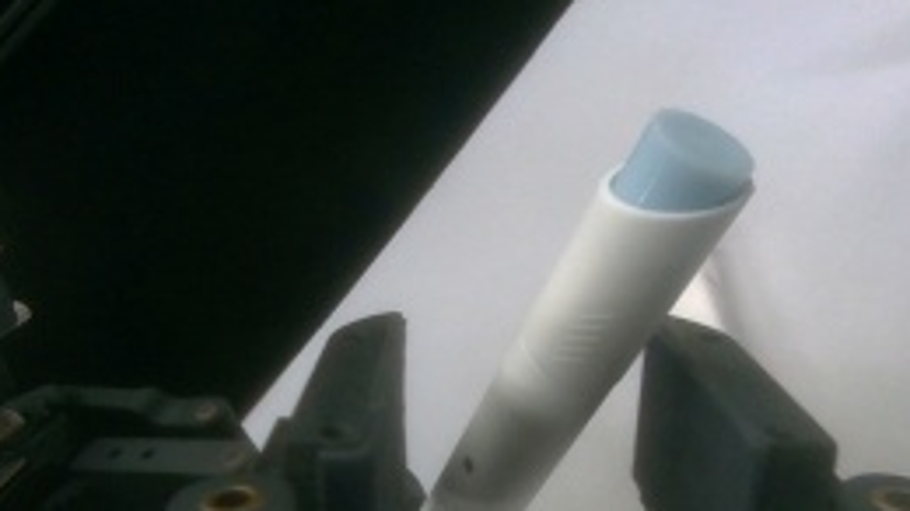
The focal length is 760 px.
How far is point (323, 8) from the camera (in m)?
1.167
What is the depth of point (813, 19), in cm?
31.5
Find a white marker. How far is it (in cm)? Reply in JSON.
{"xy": [670, 201], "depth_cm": 7.2}
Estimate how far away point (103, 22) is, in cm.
106.1
